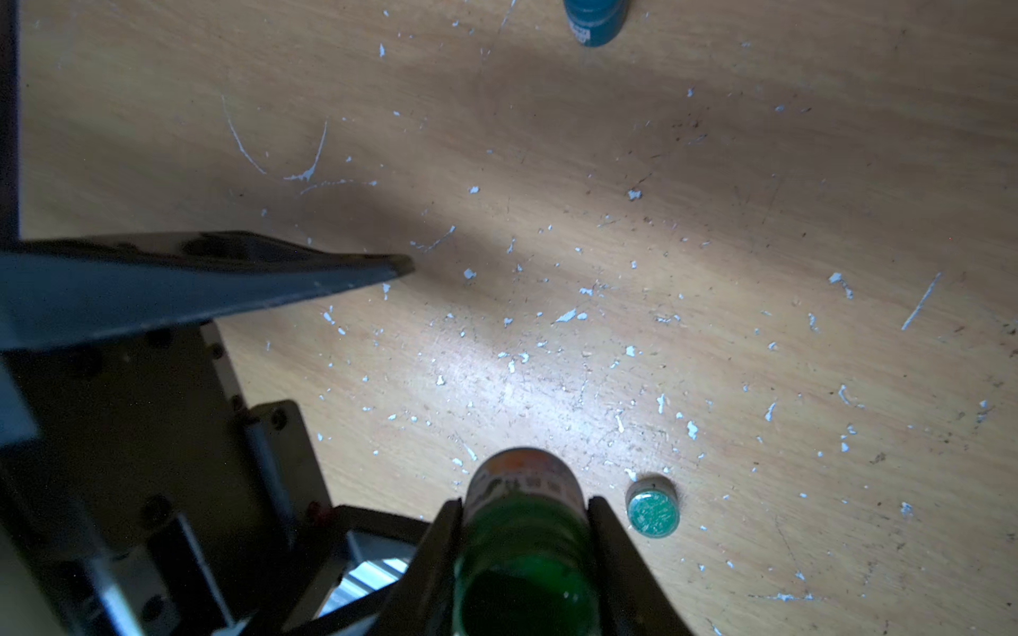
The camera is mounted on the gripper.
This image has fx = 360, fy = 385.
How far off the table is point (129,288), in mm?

174

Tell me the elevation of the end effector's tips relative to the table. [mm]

152

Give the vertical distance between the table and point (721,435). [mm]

0

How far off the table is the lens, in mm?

234

